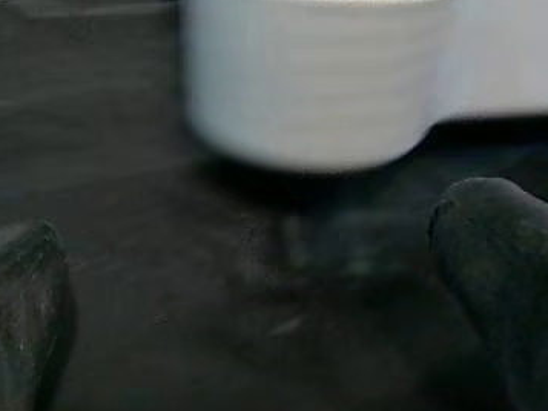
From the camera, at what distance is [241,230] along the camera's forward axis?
13.6 centimetres

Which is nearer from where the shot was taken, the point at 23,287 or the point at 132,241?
the point at 23,287

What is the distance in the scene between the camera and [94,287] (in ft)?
0.385

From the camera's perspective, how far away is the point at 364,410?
10.4cm

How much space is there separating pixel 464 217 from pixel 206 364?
4.8 centimetres

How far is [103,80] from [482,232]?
0.141 m

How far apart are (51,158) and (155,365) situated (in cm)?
7.2

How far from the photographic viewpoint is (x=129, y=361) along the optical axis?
10.5 cm

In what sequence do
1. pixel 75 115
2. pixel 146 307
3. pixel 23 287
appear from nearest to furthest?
pixel 23 287 → pixel 146 307 → pixel 75 115

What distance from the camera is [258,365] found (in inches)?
4.28

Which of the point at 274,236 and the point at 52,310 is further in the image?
the point at 274,236

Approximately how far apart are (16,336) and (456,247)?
6.5 centimetres

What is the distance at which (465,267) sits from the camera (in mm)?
97

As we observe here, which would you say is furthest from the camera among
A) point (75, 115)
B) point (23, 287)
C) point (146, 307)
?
point (75, 115)

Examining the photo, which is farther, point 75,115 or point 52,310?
point 75,115

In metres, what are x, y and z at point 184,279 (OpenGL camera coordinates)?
(-0.018, -0.015, -0.122)

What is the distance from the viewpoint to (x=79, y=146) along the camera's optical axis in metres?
0.160

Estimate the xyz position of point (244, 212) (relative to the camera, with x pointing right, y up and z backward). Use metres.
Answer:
(-0.007, -0.001, -0.141)

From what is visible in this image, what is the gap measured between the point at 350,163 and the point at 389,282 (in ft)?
0.082

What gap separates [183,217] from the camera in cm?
13.8

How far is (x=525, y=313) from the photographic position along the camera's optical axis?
0.081 meters

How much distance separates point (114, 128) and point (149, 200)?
0.127ft

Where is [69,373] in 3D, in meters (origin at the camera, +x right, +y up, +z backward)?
(-0.034, -0.028, -0.101)
